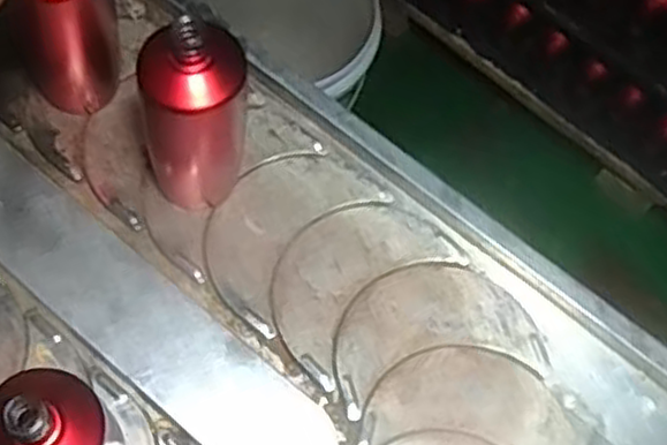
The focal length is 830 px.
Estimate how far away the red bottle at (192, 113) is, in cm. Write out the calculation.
Edges: (192, 16), (192, 211)
True size ≈ 15.6 cm
Size in pixels = 211 − 16 = 195 px
Distance from the camera = focal length × true size ÷ size in pixels = 830 × 15.6 ÷ 195 = 66.4 cm
